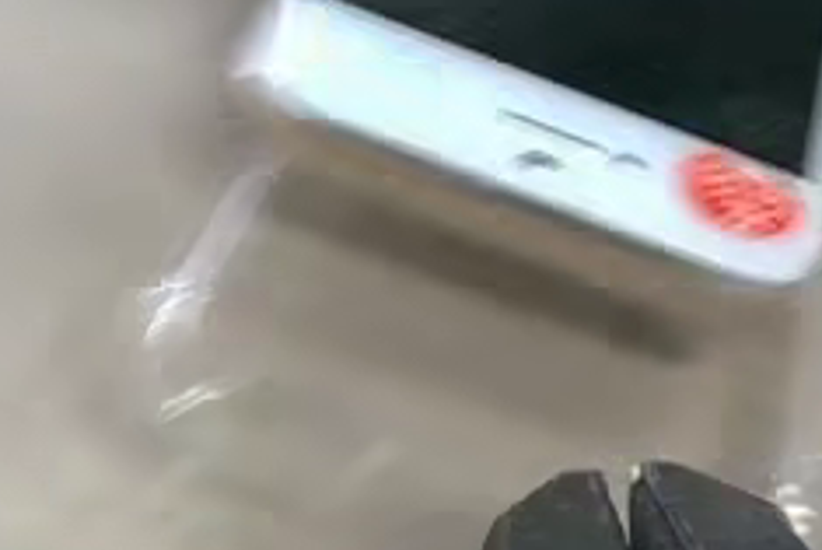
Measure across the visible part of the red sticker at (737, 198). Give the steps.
Actual span ≈ 1.2 cm
Edge pixels: (683, 171), (796, 227)
Span in the image = √((796 − 683)² + (227 − 171)²) = 126 px
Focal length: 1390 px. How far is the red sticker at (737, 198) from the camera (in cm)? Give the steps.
Depth = focal length × actual span / span in the image = 1390 × 1.2 / 126 = 13.2 cm
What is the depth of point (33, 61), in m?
0.137
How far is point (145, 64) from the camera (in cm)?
14.0
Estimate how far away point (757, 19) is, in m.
0.143
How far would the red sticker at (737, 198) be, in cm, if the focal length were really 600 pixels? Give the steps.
Depth = focal length × actual span / span in the image = 600 × 1.2 / 126 = 5.7 cm
